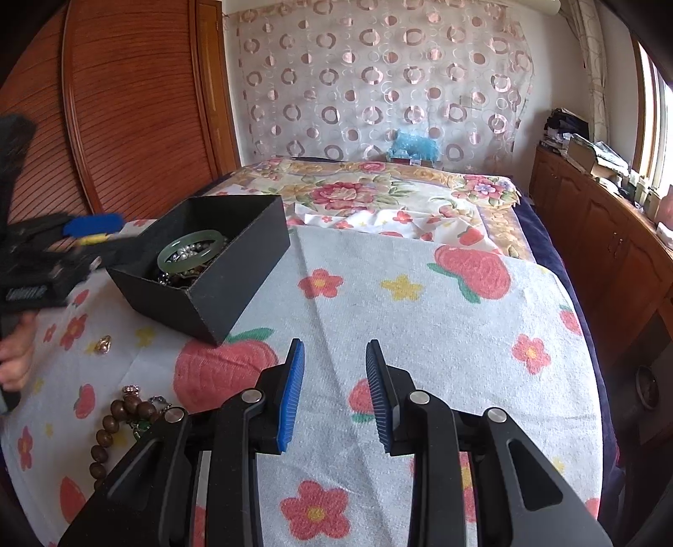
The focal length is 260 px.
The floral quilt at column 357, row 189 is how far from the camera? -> 103.9 cm
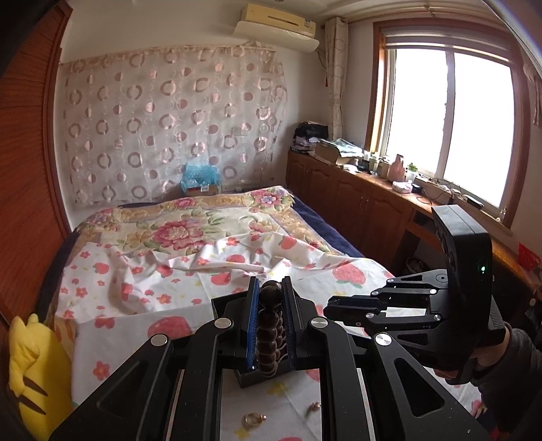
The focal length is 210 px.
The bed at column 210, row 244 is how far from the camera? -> 92.4 cm
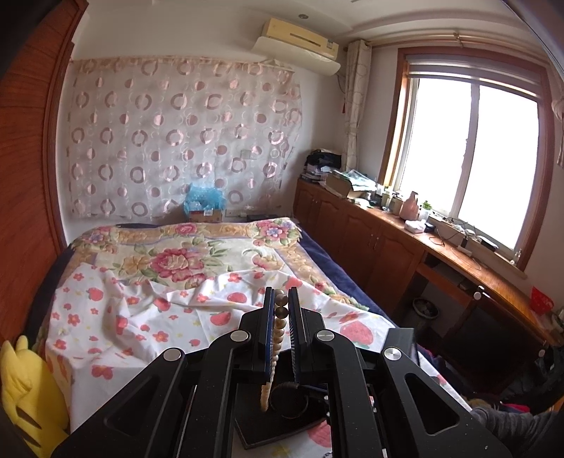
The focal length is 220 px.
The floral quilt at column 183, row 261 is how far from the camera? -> 99.8 cm
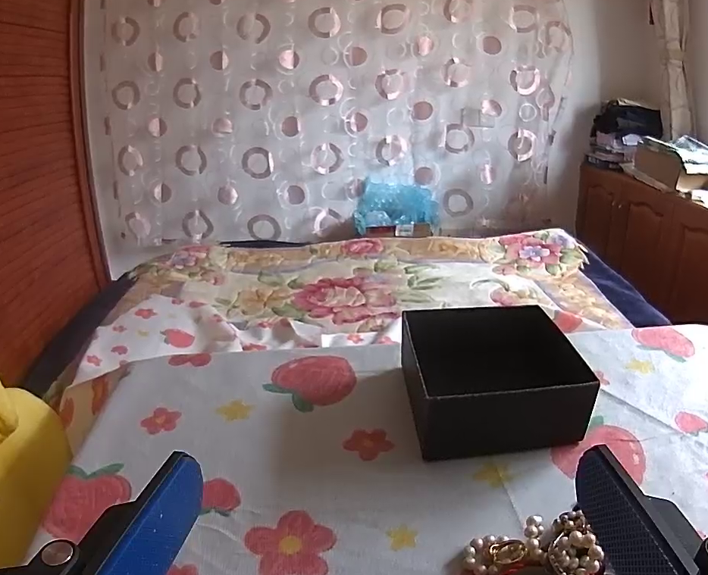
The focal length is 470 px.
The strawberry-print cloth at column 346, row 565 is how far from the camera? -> 23.3 cm
